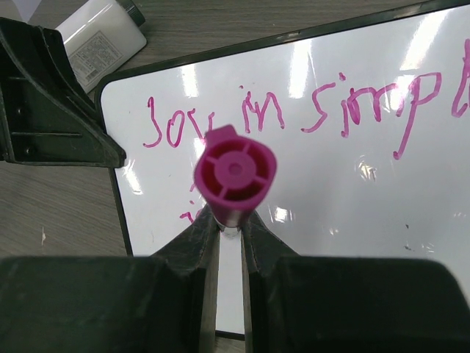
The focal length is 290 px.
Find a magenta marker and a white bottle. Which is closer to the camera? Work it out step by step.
Magenta marker: at (236, 168), depth: about 6.2 cm
White bottle: at (101, 36), depth: about 37.4 cm
Compare the depths: 6.2 < 37.4
Closer: magenta marker
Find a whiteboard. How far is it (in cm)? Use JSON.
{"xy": [360, 110], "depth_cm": 15.7}
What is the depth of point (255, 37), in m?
0.355
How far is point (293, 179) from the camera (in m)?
0.177
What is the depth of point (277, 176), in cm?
18.0
